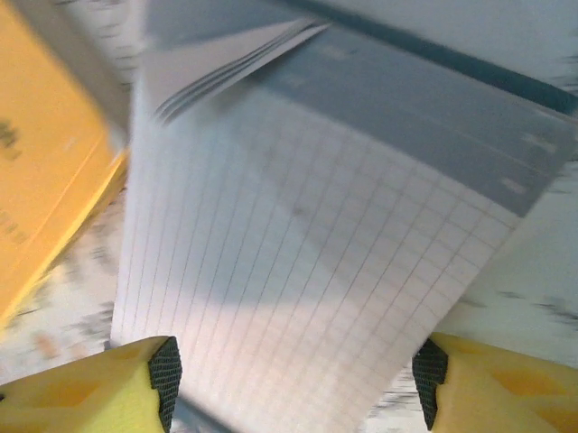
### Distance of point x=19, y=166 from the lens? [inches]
Depth: 4.6 in.

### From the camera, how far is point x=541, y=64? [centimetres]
Somewhere near 6.7 cm.

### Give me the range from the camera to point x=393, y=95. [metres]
Point x=393, y=95 sits about 0.078 m away.

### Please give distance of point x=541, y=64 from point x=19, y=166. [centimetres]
14.9 cm or so.

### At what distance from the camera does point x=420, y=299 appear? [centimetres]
The depth is 9.2 cm.

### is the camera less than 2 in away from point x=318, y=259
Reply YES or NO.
NO.

